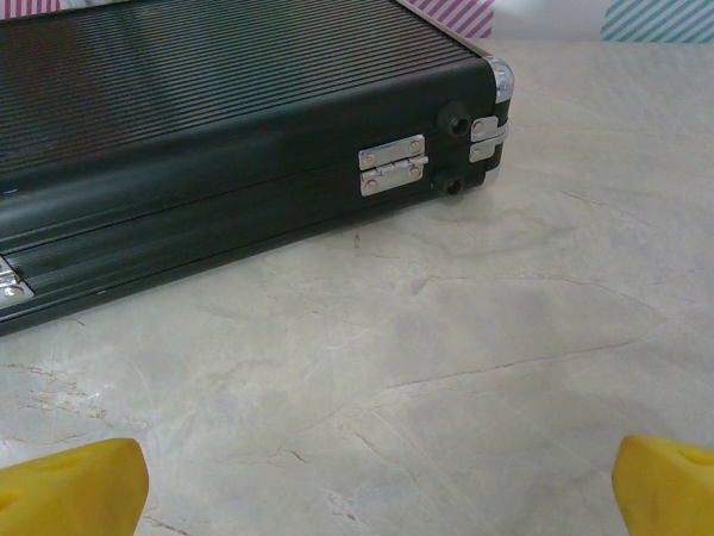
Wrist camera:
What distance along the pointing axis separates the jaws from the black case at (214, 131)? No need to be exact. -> 5 in.
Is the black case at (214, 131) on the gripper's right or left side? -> Left.
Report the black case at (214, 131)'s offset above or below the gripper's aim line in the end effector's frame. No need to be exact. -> 2 in up.
